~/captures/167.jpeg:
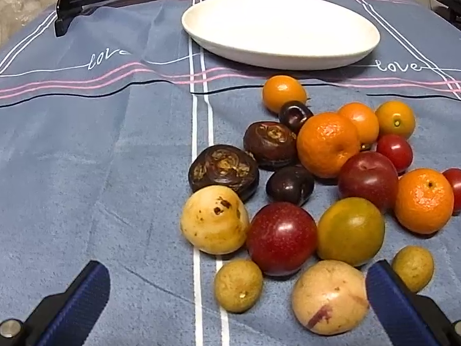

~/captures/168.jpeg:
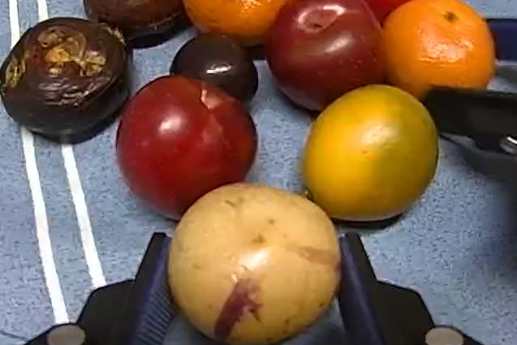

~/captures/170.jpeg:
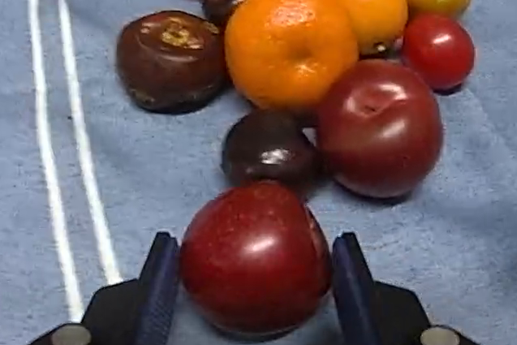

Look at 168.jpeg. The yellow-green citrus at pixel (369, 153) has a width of 39 millimetres.
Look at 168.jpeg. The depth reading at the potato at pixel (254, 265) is 99 millimetres.
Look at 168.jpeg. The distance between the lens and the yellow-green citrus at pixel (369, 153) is 128 millimetres.
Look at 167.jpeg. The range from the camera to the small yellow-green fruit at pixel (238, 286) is 147 millimetres.
